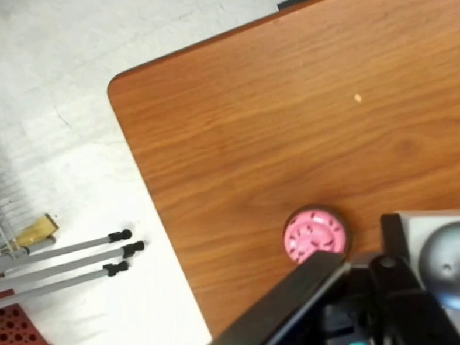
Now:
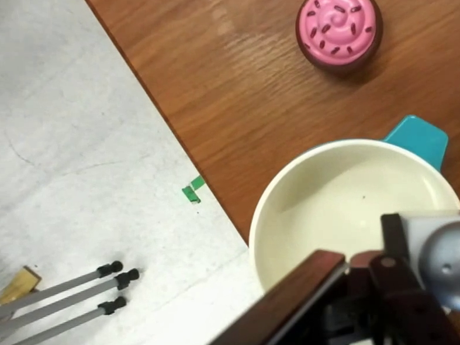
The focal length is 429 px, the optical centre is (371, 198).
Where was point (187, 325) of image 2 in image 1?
[177, 300]
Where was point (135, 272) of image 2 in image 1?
[141, 244]
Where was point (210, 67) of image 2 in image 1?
[214, 221]
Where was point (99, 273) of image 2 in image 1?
[109, 239]
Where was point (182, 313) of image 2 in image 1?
[175, 288]
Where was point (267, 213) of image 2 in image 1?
out of view
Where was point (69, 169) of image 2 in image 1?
[102, 139]
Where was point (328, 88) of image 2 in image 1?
hidden
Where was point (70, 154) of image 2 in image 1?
[105, 125]
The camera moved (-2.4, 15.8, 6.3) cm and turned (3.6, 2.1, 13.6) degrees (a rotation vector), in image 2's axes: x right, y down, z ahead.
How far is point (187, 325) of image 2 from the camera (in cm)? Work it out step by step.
Same point in image 1: (177, 300)
Lens distortion: small
Without the rotation = (177, 300) rotated by (-3.6, -2.1, -13.6) degrees = (188, 377)
Parallax in y = 377 − 325 = 52 px
Pixels from centre = 377 − 198 = 179 px
Depth = (focal length × move down − pixels from centre × move ahead) ÷ parallax = (429 × 15.8 − 179 × 6.3) ÷ 52 = (6778.2 − 1127.7) ÷ 52 = 5650.5 ÷ 52 = 108.7 cm
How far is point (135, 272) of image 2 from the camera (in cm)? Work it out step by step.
Same point in image 1: (141, 244)
Lens distortion: small
Without the rotation = (141, 244) rotated by (-3.6, -2.1, -13.6) degrees = (139, 329)
Parallax in y = 329 − 272 = 57 px
Pixels from centre = 329 − 198 = 131 px
Depth = (focal length × move down − pixels from centre × move ahead) ÷ parallax = (429 × 15.8 − 131 × 6.3) ÷ 57 = (6778.2 − 825.3) ÷ 57 = 5952.9 ÷ 57 = 104.4 cm
